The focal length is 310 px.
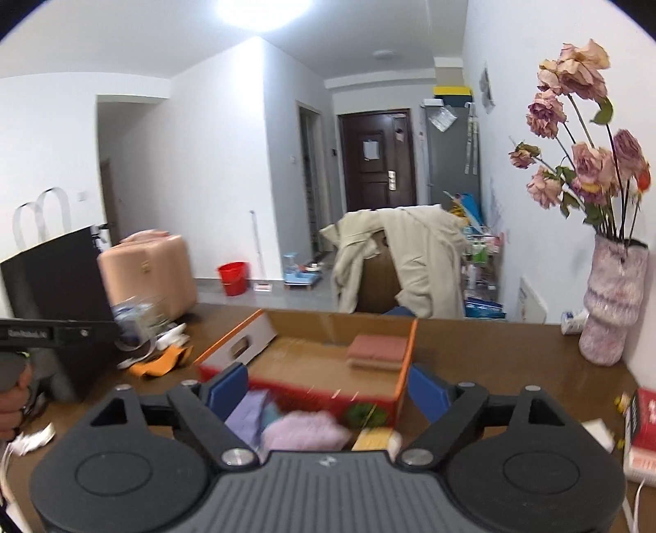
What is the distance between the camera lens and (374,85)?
3.900 metres

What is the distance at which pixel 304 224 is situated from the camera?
3615 mm

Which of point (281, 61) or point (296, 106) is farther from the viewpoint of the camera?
point (296, 106)

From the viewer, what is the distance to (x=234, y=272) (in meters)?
3.114

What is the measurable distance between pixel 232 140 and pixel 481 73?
7.933 ft

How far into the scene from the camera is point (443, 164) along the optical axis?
2.633 meters

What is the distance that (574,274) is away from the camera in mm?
702

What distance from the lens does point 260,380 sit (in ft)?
1.366

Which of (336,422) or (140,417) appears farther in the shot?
(336,422)

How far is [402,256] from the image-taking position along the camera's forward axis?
1.154m

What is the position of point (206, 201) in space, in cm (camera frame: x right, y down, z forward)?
(-138.1, -106.5, 309.1)

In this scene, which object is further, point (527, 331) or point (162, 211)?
point (162, 211)

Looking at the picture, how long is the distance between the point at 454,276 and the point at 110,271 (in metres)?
1.163

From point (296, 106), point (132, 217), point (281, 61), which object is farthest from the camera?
point (132, 217)

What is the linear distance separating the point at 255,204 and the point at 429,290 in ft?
7.655

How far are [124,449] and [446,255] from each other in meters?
1.145

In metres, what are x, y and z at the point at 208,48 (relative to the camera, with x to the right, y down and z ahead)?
(-1.275, -2.593, 2.205)

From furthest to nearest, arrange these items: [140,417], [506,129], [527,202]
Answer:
[506,129] → [527,202] → [140,417]

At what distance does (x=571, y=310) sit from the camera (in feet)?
2.350

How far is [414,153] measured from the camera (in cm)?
419.3

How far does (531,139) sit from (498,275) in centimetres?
110.2

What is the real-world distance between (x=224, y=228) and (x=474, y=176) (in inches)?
104.37

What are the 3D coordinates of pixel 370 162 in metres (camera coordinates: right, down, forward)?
(0.636, -2.121, 4.493)
